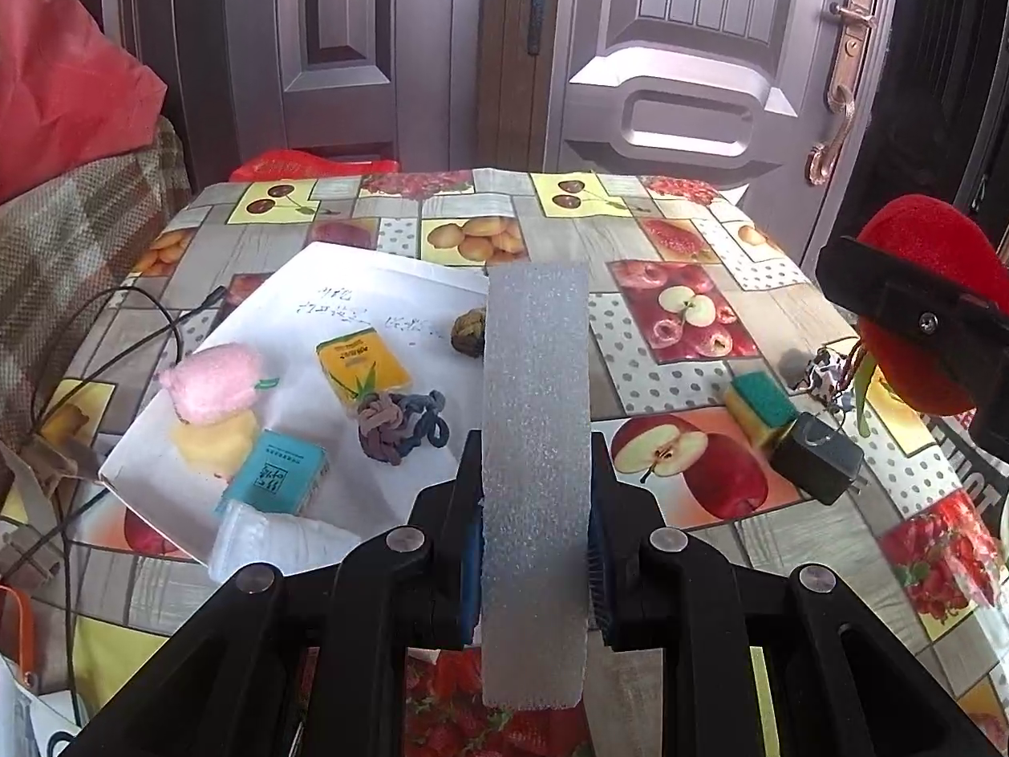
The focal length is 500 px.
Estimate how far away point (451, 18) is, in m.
0.727
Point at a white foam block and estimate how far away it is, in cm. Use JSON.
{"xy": [536, 473], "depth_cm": 9.2}
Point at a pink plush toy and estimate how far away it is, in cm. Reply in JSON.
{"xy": [215, 382], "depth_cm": 27.5}
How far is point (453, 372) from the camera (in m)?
0.397
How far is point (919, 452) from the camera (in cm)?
35.5
